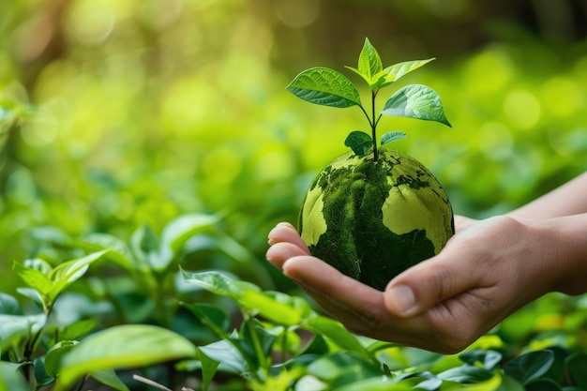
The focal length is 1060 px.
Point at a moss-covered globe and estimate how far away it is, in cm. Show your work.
Position in the image: (375, 216)
Edges: (300, 219), (452, 212)
Size in the image = √((452 − 300)² + (219 − 212)²) = 152 px
Actual size ≈ 9.2 cm
Distance = focal length × actual size / size in the image = 1060 × 9.2 / 152 = 64.2 cm
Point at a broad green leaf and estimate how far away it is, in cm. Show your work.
Position in the image: (324, 88)
Edges: (292, 81), (360, 97)
Size in the image = √((360 − 292)² + (97 − 81)²) = 70 px
Actual size ≈ 4.3 cm
Distance = focal length × actual size / size in the image = 1060 × 4.3 / 70 = 65.1 cm
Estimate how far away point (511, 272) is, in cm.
64.6
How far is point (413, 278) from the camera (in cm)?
58.9
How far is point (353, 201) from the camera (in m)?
0.64
